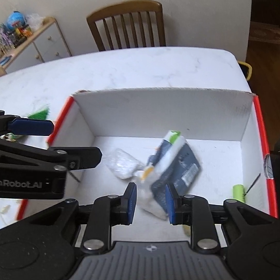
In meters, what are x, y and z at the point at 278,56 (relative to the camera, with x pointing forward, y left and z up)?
(1.558, -1.481, 0.907)

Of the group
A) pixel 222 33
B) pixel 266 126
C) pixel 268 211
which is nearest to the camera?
pixel 268 211

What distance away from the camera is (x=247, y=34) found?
984mm

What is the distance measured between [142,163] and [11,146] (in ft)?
0.71

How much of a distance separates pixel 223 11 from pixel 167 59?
81.9 centimetres

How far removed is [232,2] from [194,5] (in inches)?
9.29

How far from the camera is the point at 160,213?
0.25 m

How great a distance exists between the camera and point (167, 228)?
246 millimetres

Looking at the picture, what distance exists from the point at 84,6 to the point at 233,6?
3.029ft

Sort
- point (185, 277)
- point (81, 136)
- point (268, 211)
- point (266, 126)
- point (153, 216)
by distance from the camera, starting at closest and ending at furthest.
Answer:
point (185, 277)
point (268, 211)
point (153, 216)
point (81, 136)
point (266, 126)

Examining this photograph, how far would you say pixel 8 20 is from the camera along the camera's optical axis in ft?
3.07

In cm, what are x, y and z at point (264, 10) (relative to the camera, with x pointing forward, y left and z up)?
(181.7, -169.4, 182.1)

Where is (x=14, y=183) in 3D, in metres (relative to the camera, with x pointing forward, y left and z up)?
(0.084, 0.066, -0.022)

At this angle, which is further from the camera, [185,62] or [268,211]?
[185,62]

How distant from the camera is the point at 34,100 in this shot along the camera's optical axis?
51.8cm

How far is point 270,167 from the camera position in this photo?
0.17 m

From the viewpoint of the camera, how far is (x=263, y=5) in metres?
1.76

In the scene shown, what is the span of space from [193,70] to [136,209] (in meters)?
0.34

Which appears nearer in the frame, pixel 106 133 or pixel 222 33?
pixel 106 133

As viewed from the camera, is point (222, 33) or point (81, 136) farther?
point (222, 33)

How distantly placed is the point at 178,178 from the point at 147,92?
12.7 centimetres

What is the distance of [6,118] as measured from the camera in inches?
6.47

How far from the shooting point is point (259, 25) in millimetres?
1994
